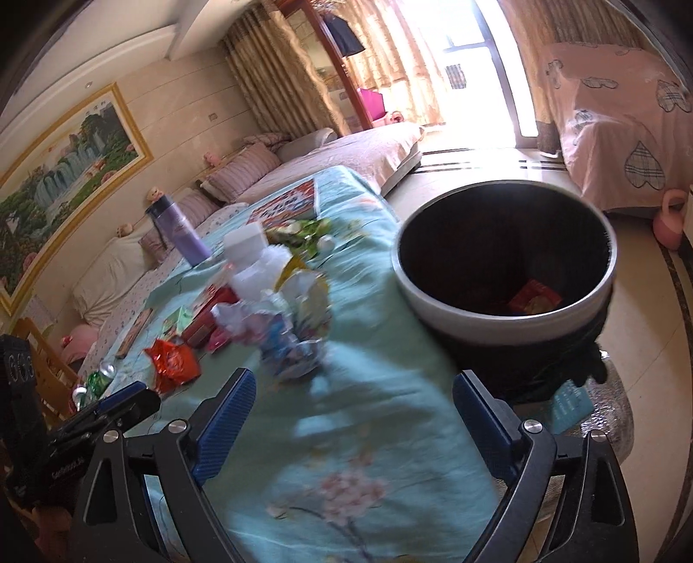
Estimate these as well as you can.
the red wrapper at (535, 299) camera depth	264 millimeters.
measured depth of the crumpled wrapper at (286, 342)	171 millimeters.
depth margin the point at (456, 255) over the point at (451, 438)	172 millimeters.
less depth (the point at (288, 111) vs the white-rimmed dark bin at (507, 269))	The white-rimmed dark bin at (507, 269).
